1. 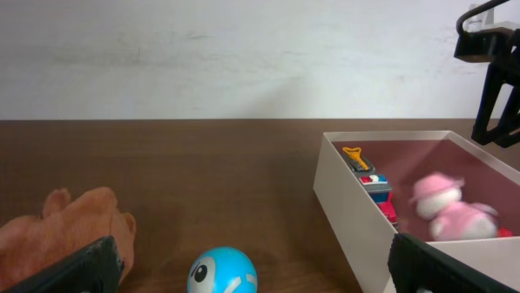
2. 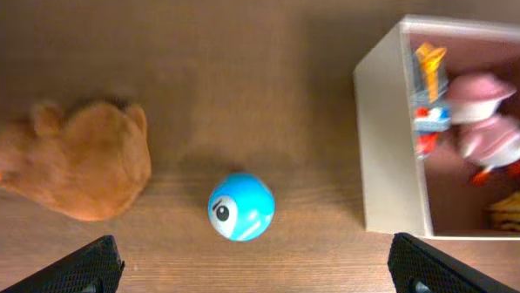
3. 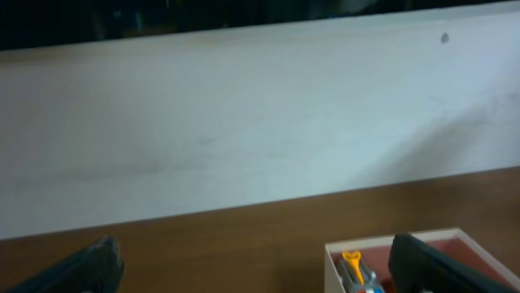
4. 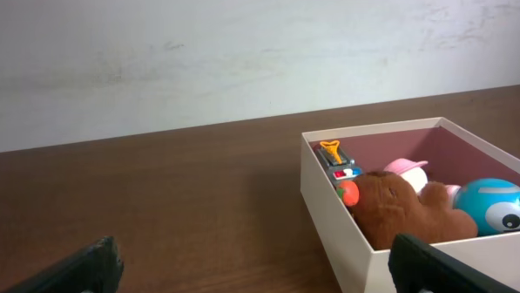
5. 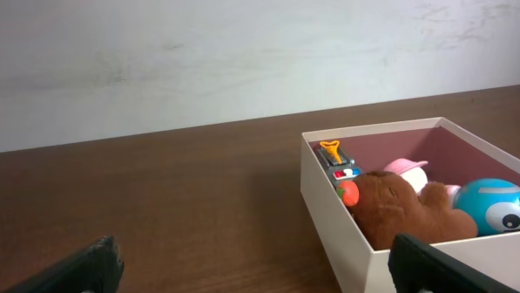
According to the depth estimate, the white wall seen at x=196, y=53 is fifty-four centimetres from the camera.
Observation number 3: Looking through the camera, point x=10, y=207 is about fifty-eight centimetres away.
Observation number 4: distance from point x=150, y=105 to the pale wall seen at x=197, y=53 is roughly fourteen centimetres
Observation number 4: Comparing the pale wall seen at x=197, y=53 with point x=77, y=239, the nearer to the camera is point x=77, y=239.
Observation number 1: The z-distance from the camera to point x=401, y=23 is fifty-eight centimetres.
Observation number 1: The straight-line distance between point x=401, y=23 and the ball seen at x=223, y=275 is fifty-nine centimetres.
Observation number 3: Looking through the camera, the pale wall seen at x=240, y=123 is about fifty-nine centimetres away.
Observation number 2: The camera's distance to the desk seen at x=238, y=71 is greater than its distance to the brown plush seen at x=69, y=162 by twelve centimetres.
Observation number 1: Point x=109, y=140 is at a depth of fifty-one centimetres.
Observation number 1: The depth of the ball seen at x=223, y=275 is twenty-two centimetres.
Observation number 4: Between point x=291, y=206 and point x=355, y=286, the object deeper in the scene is point x=291, y=206.
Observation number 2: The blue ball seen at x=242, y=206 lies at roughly twenty-three centimetres from the camera.
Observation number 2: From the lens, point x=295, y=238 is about twenty-nine centimetres away.
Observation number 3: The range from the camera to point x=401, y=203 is sixty-one centimetres.
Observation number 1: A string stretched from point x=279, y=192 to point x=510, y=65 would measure twenty-nine centimetres.
